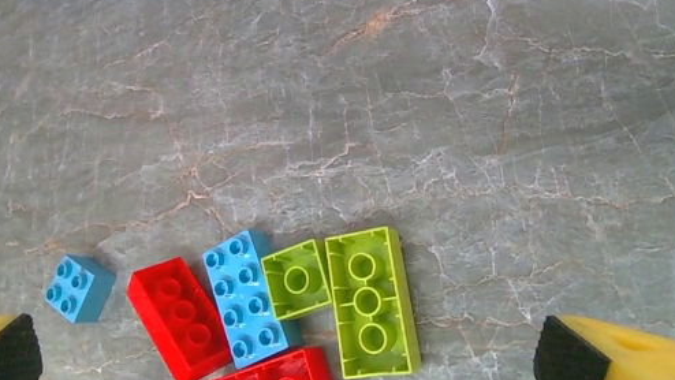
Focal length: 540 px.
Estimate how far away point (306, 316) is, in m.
0.28
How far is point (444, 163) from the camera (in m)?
0.27
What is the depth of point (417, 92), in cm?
28.2
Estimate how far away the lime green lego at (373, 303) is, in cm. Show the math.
Real size ≈ 6.4 cm
Endpoints: (363, 231), (383, 375)
Size in the image = √((383 - 363)² + (375 - 231)²) = 145 px
Depth = focal length × real size / size in the image = 540 × 6.4 / 145 = 23.8 cm
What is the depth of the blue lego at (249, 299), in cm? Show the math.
Real size ≈ 6.2 cm
Endpoints: (228, 239), (270, 356)
Size in the image = √((270 - 228)² + (356 - 239)²) = 124 px
Depth = focal length × real size / size in the image = 540 × 6.2 / 124 = 27.0 cm
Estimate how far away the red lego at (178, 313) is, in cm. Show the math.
Real size ≈ 6.5 cm
Endpoints: (152, 267), (211, 372)
Size in the image = √((211 - 152)² + (372 - 267)²) = 120 px
Depth = focal length × real size / size in the image = 540 × 6.5 / 120 = 29.2 cm
